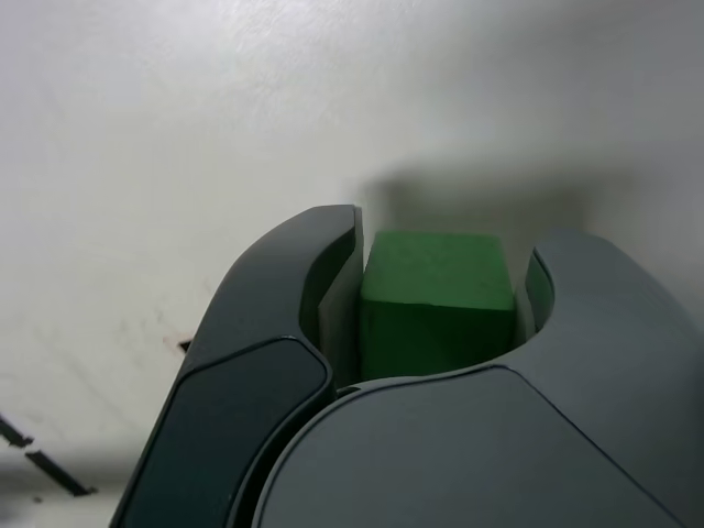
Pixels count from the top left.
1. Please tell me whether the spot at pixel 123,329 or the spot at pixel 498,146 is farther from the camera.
the spot at pixel 123,329
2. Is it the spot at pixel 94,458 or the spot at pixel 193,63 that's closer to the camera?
the spot at pixel 193,63
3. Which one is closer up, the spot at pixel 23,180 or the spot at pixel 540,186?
the spot at pixel 540,186
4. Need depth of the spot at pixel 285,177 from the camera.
~0.170 meters
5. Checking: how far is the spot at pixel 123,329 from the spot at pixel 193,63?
~0.147 meters
